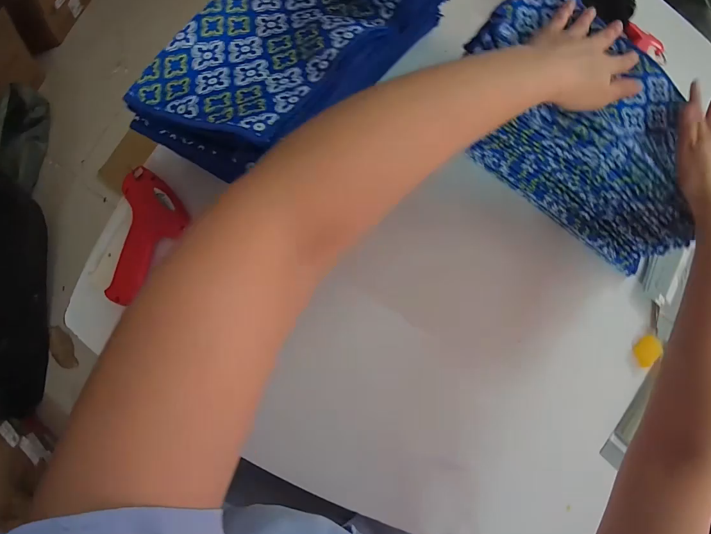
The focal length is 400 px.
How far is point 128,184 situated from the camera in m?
0.358

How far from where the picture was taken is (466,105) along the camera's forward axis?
8.26 inches

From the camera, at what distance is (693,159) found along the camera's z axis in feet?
0.799

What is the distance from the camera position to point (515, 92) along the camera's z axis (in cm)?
21.6

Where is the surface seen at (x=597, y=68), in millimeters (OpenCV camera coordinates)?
(180, -165, 242)

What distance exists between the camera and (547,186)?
0.381 metres

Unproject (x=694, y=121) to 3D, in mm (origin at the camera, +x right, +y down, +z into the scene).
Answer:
(306, -150, 251)

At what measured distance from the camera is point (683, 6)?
37.56 inches

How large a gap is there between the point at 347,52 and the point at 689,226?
345 mm

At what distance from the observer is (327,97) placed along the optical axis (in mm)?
275

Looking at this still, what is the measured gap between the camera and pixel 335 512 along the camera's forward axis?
342 mm

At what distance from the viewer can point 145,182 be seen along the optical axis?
35.7cm

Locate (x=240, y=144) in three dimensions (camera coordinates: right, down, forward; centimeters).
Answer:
(-7.7, -7.7, 23.7)
